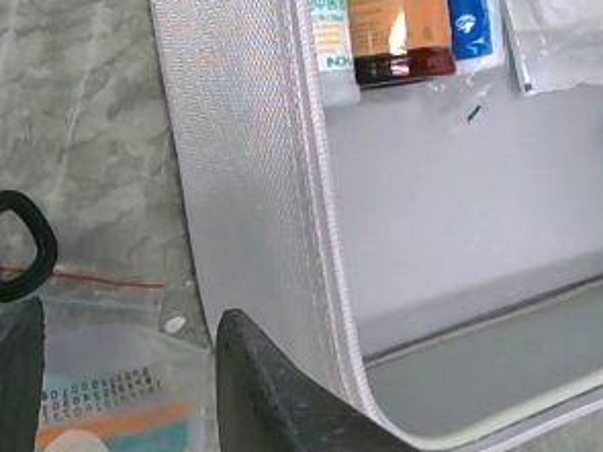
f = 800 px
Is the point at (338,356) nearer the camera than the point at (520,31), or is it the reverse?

the point at (338,356)

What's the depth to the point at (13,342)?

11.4 cm

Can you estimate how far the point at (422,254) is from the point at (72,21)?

16.6 cm

